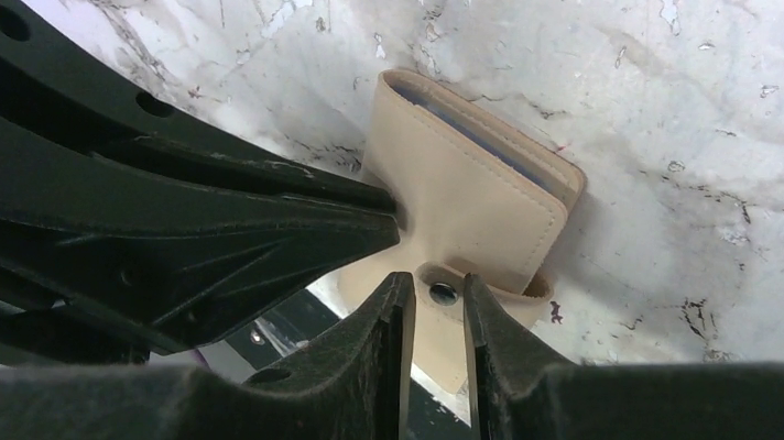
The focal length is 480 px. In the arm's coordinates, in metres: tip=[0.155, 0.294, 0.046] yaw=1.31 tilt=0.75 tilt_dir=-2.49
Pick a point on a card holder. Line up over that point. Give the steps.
Card holder: pixel (485, 191)
Going straight down, the gripper lands at: (457, 269)
Gap right in the image ~ 0.009 m
Gap up in the image ~ 0.028 m
Image right, in the arm's axes = (cos(yaw), sin(yaw)) = (cos(1.31), sin(1.31)) = (0.258, 0.966)
Image up, in the arm's axes = (-sin(yaw), cos(yaw)) = (-0.966, 0.258)
Move = gap right * image right + gap up * image up = 0.009 * (0.258, 0.966) + 0.028 * (-0.966, 0.258) = (-0.025, 0.016) m
New position = tip + move = (0.155, 0.294) + (-0.025, 0.016) = (0.130, 0.310) m
Length of the move = sqrt((-0.025)**2 + 0.016**2) = 0.030 m
Lined up before moving (within 0.02 m)? 0.030 >= 0.02, so no
